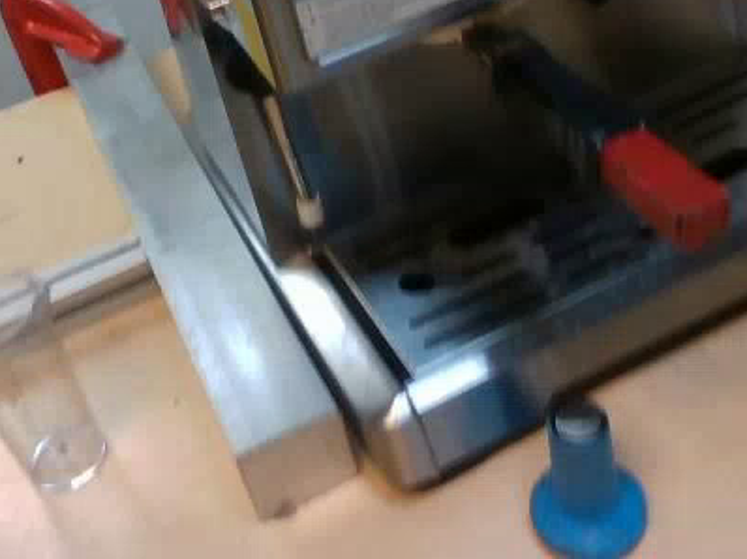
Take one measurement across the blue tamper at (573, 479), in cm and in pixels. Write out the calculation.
Actual size ≈ 4.2 cm
Endpoints: (539, 479), (637, 479)
Size in the image = 637 - 539 = 98 px
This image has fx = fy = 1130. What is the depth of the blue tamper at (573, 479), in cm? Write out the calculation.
Depth = focal length * actual size / size in the image = 1130 * 4.2 / 98 = 48.4 cm
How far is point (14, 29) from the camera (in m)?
0.869
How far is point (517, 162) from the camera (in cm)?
62.9
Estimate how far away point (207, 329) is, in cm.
57.9
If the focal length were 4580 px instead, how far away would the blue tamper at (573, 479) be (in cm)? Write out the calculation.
Depth = focal length * actual size / size in the image = 4580 * 4.2 / 98 = 196.3 cm
